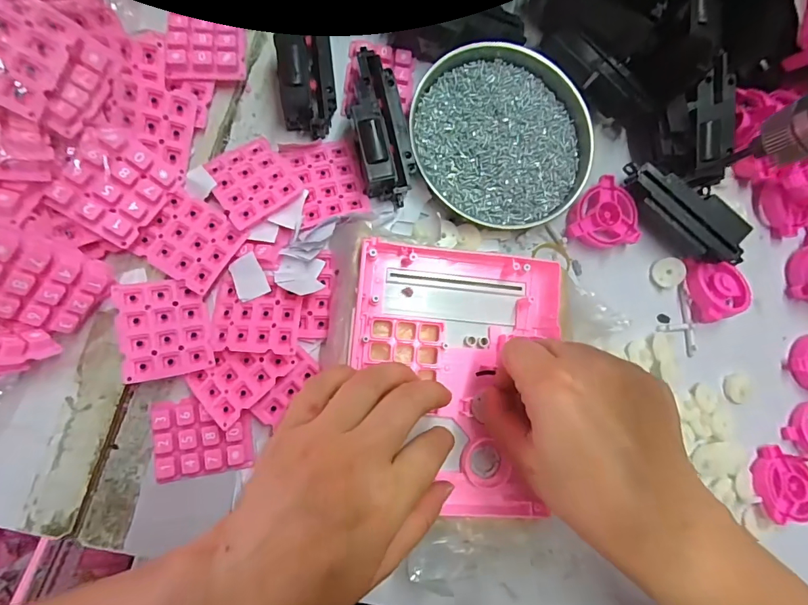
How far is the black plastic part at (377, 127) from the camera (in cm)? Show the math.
Opposite edges: (360, 48), (399, 208)
Real span ~ 11.2 cm
Span in pixels = sqrt((399 - 360)**2 + (208 - 48)**2) = 165 px
Focal length ~ 420 px
Depth = focal length * real span / span in pixels = 420 * 11.2 / 165 = 28.5 cm
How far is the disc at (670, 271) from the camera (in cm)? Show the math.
Opposite edges: (649, 273), (686, 273)
Real span ~ 2.9 cm
Span in pixels = 686 - 649 = 37 px
Depth = focal length * real span / span in pixels = 420 * 2.9 / 37 = 32.9 cm
